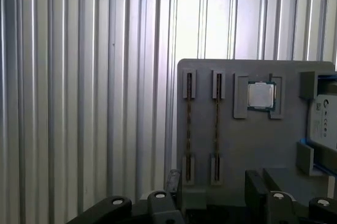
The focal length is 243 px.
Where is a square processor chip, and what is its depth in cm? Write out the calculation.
Position in the image: (260, 96)
Endpoints: (260, 82), (260, 109)
Span in the image = 109 - 82 = 27 px
True span ≈ 3.4 cm
Depth = focal length · true span / span in the image = 243 · 3.4 / 27 = 30.6 cm
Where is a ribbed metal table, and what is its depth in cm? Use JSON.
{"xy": [92, 106], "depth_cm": 32.2}
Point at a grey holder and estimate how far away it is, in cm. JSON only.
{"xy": [257, 148], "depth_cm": 31.9}
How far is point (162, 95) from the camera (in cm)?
32.1
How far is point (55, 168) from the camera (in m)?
0.328
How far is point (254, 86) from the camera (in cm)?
30.6
